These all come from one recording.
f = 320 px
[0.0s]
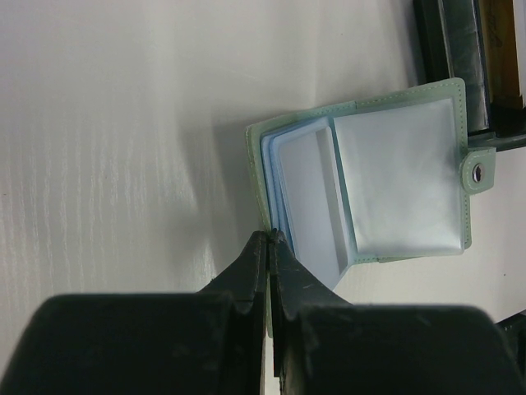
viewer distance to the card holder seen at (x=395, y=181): 18.1 centimeters
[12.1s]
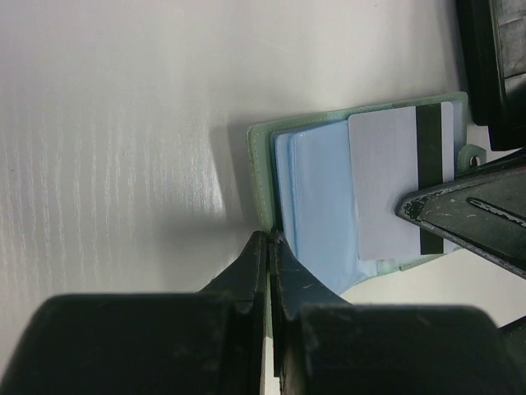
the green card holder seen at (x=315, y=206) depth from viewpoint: 15.7 centimeters
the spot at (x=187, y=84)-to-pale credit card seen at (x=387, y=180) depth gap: 3.9 centimeters
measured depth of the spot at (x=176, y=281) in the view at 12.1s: 14.2 centimeters
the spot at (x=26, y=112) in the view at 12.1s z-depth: 10.8 centimeters
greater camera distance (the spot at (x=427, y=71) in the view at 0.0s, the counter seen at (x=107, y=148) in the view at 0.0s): The spot at (x=427, y=71) in the view at 0.0s
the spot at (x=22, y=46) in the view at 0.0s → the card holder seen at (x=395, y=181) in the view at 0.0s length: 18.2 centimeters
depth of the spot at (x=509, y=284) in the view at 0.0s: 33.7 centimeters
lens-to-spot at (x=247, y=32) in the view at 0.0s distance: 16.4 centimeters
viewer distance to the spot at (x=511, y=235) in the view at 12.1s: 16.1 centimeters
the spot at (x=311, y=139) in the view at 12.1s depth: 15.0 centimeters
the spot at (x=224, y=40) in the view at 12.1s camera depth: 13.7 centimeters
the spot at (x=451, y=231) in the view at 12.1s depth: 17.0 centimeters
